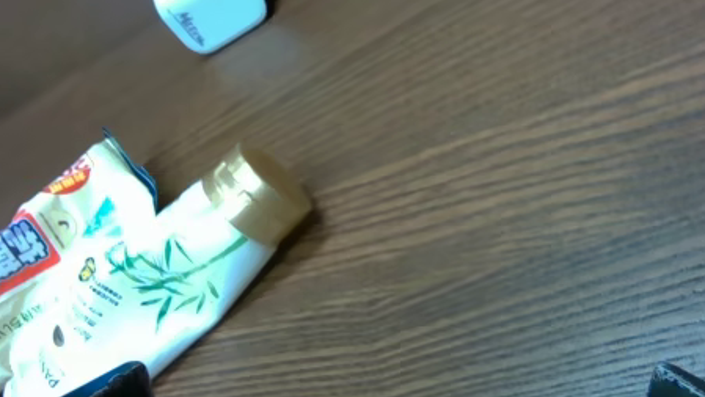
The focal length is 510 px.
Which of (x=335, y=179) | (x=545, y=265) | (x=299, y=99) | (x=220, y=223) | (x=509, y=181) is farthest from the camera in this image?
(x=299, y=99)

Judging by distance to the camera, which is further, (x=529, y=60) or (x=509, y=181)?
(x=529, y=60)

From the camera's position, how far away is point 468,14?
0.289m

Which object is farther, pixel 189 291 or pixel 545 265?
pixel 189 291

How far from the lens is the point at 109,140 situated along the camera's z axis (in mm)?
374

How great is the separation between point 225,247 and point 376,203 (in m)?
0.074

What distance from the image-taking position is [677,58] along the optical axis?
0.195 m

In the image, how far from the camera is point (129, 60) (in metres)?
0.605

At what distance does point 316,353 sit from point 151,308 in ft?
0.302

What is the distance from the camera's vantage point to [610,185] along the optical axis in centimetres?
18.3

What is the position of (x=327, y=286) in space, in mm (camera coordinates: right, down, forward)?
(-11, 41, 238)

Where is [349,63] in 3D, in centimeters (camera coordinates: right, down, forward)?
(-0.1, -8.8, 33.3)

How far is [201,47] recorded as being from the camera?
0.467 metres

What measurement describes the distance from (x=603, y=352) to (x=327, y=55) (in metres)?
0.266

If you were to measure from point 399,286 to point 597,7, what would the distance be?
163mm

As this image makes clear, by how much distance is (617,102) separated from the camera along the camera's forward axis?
0.200m

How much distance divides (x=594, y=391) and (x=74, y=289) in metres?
0.249

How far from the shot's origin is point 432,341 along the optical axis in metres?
0.191

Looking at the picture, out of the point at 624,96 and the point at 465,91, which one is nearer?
the point at 624,96

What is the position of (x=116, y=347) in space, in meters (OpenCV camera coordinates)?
(-0.115, 0.074, 0.259)

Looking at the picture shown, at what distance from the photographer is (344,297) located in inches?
9.00

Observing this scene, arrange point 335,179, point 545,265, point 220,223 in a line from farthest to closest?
point 335,179, point 220,223, point 545,265

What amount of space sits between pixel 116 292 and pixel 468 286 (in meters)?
0.170
